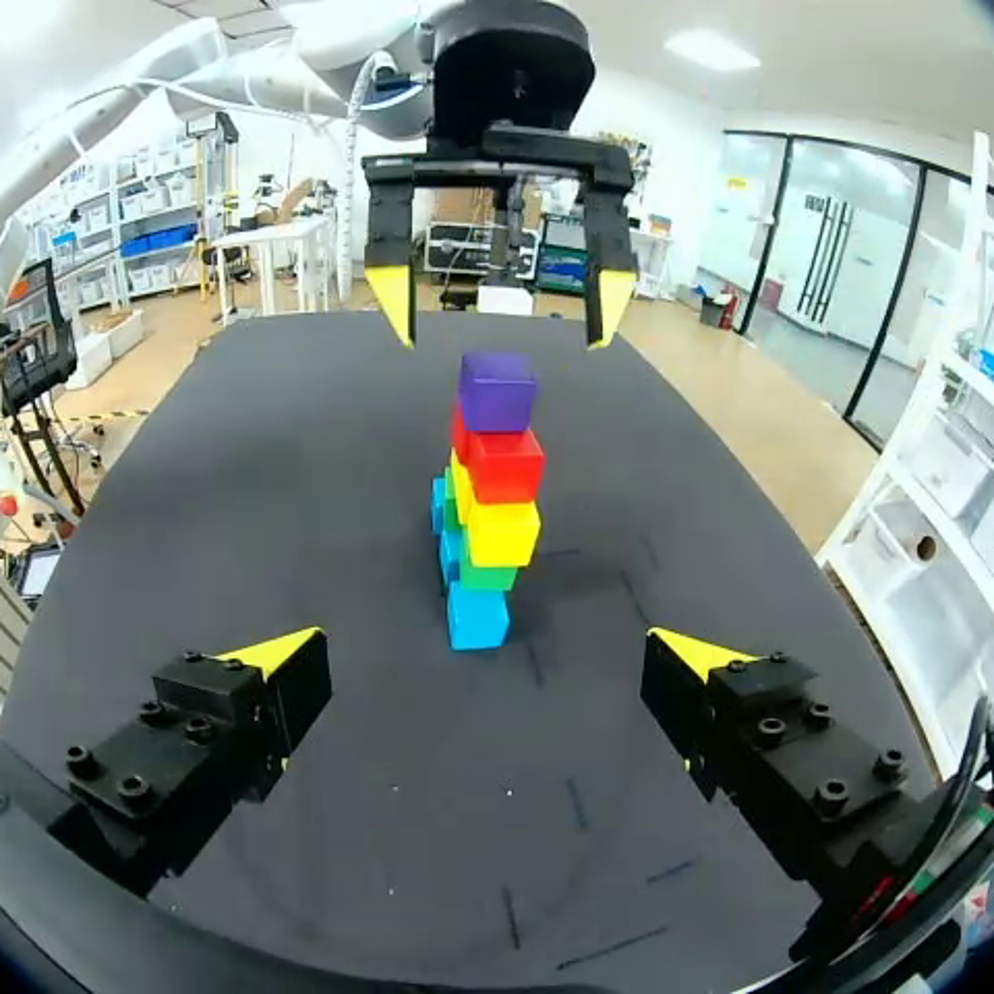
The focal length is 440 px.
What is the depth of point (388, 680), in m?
0.22
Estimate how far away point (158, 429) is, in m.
0.37
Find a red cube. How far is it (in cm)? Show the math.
Location: (504, 464)
Endpoints: (469, 468), (543, 465)
Apparent span = sqrt((543 - 469)**2 + (468 - 465)**2) = 74 px
Real span ~ 3.5 cm
Distance = focal length * real span / apparent span = 440 * 3.5 / 74 = 20.8 cm
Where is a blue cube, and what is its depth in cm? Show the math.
Location: (477, 611)
Endpoints: (448, 615), (508, 615)
Apparent span = 508 - 448 = 60 px
Real span ~ 3.3 cm
Distance = focal length * real span / apparent span = 440 * 3.3 / 60 = 24.2 cm
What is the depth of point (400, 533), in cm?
31.3
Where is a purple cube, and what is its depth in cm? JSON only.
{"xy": [500, 384], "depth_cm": 19.4}
